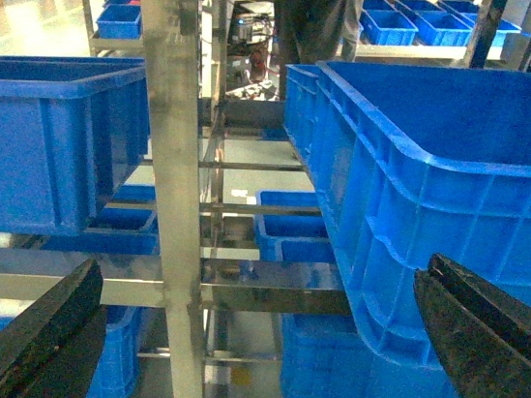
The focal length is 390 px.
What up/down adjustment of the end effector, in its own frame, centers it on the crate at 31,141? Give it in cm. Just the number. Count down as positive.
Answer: 10.8
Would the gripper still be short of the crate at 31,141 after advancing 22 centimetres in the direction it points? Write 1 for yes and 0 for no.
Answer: 1
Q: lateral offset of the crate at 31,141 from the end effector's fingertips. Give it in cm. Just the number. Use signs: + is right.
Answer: -21.9
